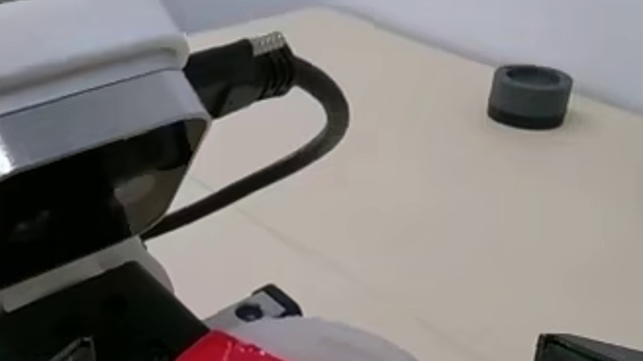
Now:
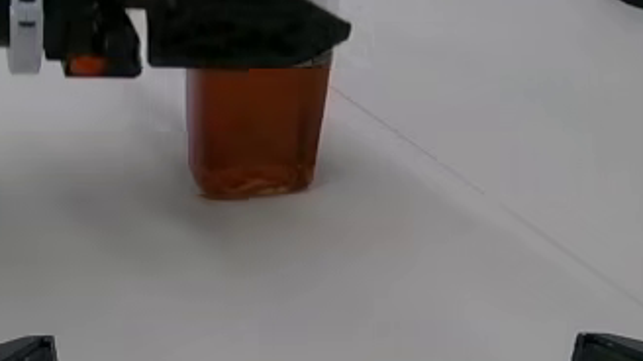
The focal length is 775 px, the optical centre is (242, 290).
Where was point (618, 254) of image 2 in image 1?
[496, 343]
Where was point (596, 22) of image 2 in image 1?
[478, 144]
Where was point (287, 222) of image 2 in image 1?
hidden
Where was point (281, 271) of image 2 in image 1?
out of view
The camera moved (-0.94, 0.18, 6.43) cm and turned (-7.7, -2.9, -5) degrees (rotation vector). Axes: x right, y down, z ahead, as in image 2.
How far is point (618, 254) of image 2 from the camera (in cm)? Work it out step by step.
Same point in image 1: (496, 343)
Lens distortion: small
With the camera's turn undone = (496, 343) rotated by (7.7, 2.9, 5) degrees = (538, 263)
Shift in x = 538 − 618 = -80 px
Pixels from centre = 538 − 242 = 296 px
Depth = (focal length × move right − pixels from centre × move ahead) ÷ shift = (775 × (-0.94) − 296 × 6.43) ÷ (-80) = (-728.5 − 1903.28) ÷ (-80) = -2631.78 ÷ (-80) = 32.9 cm
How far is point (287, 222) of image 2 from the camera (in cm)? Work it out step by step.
Same point in image 1: hidden, so can't triangulate
Estimated depth ≈ 32.4 cm
